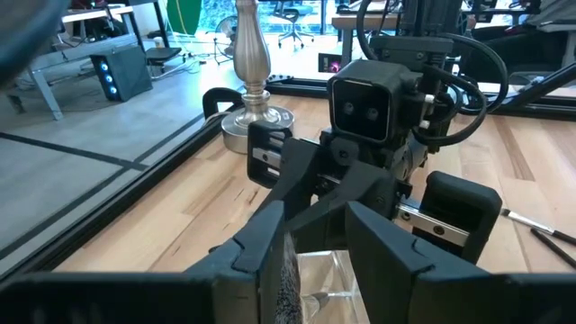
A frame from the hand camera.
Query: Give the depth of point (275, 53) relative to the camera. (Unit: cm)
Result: 390.8 centimeters
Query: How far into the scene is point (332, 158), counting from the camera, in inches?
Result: 8.1 inches
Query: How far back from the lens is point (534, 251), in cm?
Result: 28.7 centimeters
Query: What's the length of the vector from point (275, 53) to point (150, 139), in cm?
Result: 226.1 centimeters
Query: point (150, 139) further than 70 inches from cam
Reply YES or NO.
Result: YES
